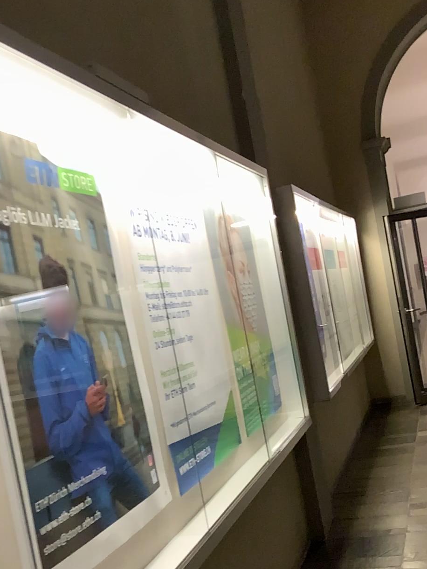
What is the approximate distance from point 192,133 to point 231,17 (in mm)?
1584

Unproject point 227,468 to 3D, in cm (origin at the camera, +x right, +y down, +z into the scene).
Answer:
(6, 75, 297)

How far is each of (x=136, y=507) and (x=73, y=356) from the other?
50cm

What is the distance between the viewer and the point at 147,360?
245cm

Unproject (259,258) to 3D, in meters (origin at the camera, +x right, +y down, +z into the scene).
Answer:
(0.25, -0.14, 4.02)

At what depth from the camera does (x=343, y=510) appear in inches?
187

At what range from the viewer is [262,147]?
468 centimetres

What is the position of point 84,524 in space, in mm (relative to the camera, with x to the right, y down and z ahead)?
(-328, 609, 1851)

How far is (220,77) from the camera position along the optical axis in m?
4.31

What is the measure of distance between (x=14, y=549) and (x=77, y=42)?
167cm

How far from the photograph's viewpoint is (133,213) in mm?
2582

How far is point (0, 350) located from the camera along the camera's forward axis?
168 centimetres

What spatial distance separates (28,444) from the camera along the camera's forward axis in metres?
1.72

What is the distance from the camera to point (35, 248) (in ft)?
6.27

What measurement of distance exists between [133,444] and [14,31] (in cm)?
122

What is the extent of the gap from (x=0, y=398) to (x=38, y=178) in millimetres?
642

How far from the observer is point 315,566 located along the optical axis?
3.94m
